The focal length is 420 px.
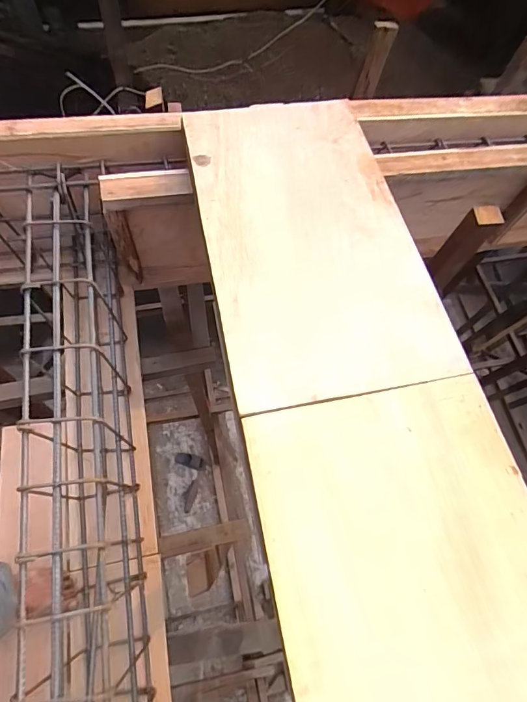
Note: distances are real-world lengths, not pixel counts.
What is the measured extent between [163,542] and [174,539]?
0.096 ft

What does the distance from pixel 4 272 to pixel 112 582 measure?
35.32 inches

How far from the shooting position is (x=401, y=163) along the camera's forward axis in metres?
1.055

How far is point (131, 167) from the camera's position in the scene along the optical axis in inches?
39.66

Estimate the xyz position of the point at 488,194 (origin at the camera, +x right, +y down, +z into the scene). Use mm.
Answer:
(655, -457, 1232)

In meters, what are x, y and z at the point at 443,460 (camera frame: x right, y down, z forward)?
(0.282, 0.172, 0.663)

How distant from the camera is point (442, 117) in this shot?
113.1cm

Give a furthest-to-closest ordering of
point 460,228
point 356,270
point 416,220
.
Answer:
point 416,220, point 460,228, point 356,270

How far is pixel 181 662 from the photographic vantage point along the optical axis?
1.802 metres

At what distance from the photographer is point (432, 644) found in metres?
0.556

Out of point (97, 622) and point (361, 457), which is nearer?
point (361, 457)

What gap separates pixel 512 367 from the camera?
2.502 metres

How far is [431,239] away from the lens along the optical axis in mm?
1424

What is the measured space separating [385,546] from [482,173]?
3.235ft

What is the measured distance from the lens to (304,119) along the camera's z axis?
0.981m

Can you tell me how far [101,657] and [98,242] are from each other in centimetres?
105.1

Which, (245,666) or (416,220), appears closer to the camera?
(416,220)

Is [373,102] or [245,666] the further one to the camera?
[245,666]

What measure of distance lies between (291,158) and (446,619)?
88.1 centimetres

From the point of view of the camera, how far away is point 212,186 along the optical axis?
2.845 ft

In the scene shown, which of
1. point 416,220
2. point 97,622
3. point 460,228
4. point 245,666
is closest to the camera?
point 97,622

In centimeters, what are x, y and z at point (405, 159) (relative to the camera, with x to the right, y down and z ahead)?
(35.6, -47.9, 106.0)

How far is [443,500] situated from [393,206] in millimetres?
581
